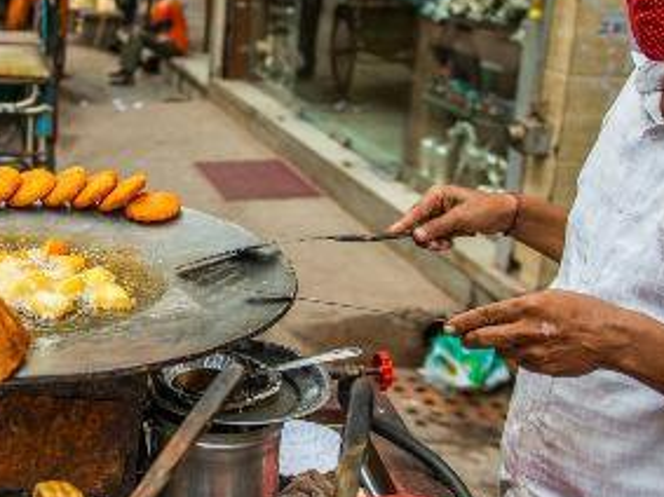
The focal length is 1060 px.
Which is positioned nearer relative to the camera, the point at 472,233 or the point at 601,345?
the point at 601,345

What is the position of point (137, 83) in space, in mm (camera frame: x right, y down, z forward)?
(-2630, -2240, 14125)

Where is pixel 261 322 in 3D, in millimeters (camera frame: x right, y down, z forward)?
(-156, 161, 2342)

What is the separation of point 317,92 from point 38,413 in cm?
831

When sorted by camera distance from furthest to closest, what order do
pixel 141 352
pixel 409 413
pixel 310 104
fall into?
1. pixel 310 104
2. pixel 409 413
3. pixel 141 352

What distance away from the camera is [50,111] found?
705 cm

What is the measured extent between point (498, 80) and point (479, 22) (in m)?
0.46

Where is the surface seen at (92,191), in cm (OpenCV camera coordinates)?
(-72, -17, 315)

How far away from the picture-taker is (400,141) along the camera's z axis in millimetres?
8346

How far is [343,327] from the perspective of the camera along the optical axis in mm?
6153

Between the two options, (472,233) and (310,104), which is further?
(310,104)

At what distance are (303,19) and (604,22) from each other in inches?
217

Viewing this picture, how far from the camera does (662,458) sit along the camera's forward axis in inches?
77.6

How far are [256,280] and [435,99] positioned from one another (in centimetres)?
518

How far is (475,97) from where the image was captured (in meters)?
7.00

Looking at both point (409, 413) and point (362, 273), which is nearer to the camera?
point (409, 413)

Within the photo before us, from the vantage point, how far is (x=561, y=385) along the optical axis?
2.09 meters

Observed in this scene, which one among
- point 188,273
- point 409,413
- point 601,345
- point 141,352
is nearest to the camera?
point 601,345

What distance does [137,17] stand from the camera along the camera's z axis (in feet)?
47.3

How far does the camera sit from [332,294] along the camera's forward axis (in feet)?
21.4

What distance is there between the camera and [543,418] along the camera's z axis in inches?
84.3

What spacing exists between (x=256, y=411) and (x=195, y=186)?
6.69 meters

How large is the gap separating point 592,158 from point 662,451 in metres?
0.60
